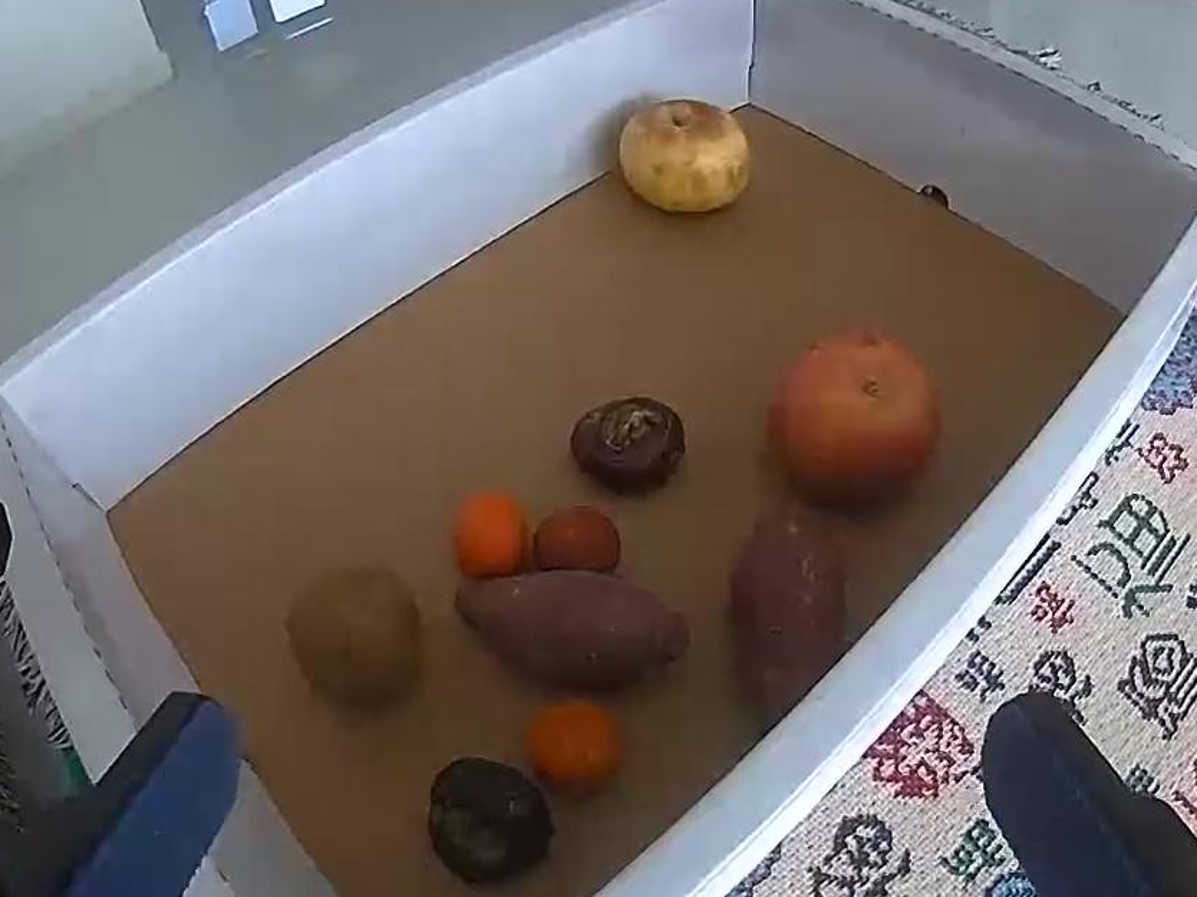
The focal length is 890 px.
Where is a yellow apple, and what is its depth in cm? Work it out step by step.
Position in the image: (686, 155)
Endpoints: (616, 156), (751, 156)
Size in pixels = 751 − 616 = 135 px
Real size ≈ 7.0 cm
Distance from the camera = focal length × real size ÷ size in pixels = 890 × 7.0 ÷ 135 = 46.1 cm
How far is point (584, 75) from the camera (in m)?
0.422
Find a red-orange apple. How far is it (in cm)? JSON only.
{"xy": [854, 396], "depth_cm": 31.3}
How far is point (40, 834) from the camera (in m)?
0.071
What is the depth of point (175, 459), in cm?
38.4
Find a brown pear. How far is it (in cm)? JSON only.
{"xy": [352, 636], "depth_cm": 28.5}
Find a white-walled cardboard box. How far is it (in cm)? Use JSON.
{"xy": [363, 203], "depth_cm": 37.7}
